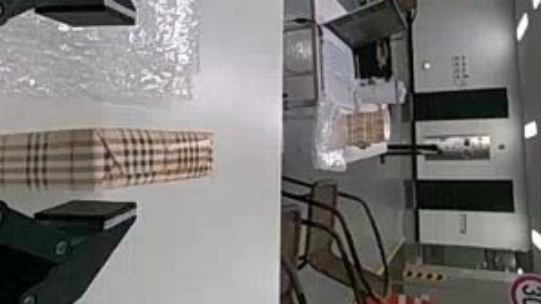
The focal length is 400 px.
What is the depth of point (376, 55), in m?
1.72
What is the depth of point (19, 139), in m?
0.21
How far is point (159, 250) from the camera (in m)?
0.39
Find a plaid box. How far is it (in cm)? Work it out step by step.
Position in the image: (75, 159)
Edges: (92, 130), (92, 188)
Apparent size = 188 - 130 = 58 px
Real size ≈ 2.8 cm
Distance = focal length × real size / apparent size = 400 × 2.8 / 58 = 19.3 cm
